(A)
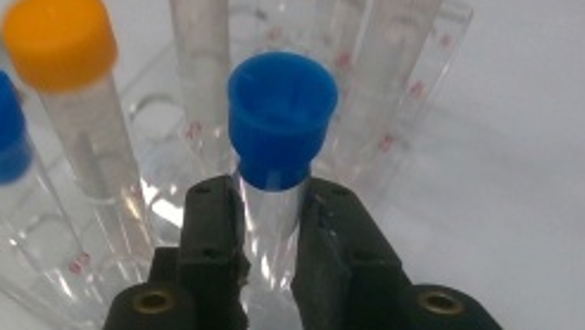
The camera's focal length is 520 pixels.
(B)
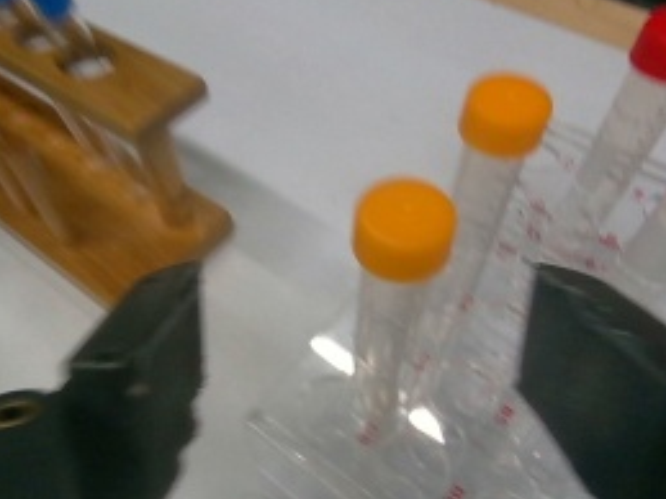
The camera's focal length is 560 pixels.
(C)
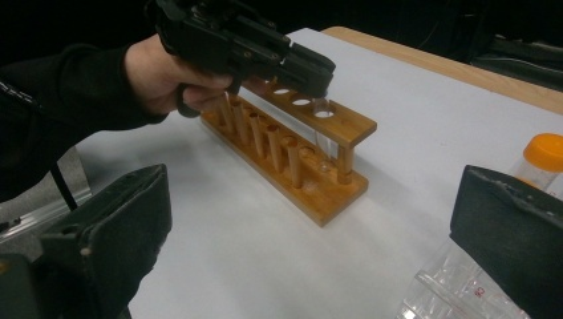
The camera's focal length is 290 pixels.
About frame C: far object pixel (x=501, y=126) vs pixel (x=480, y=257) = Pixel (x=501, y=126)
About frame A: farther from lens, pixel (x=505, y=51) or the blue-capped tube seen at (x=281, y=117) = Pixel (x=505, y=51)
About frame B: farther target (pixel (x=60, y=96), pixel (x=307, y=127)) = Pixel (x=307, y=127)
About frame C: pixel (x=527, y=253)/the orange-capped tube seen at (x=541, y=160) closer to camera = Pixel (x=527, y=253)
